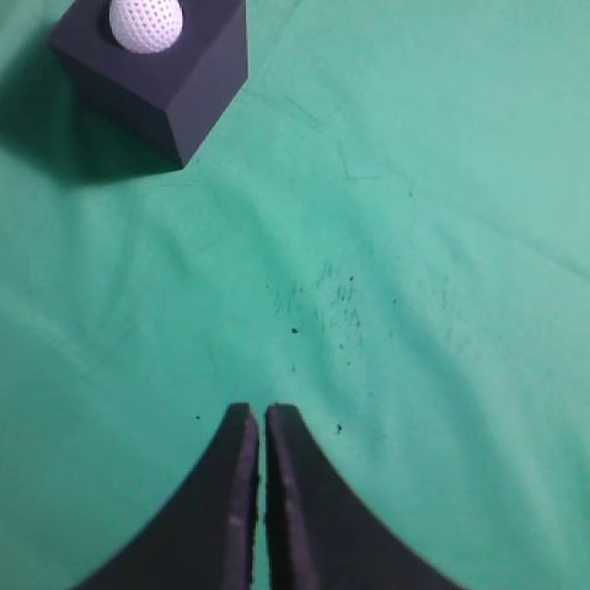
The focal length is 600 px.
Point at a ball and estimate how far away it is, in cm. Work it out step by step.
Position in the image: (146, 23)
Endpoints: (111, 27), (182, 27)
Size in the image = 182 − 111 = 71 px
Physical size ≈ 3.9 cm
Distance from the camera = focal length × physical size / size in the image = 600 × 3.9 / 71 = 33.0 cm
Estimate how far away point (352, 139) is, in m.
0.417
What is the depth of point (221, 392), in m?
0.375
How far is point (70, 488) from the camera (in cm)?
36.4
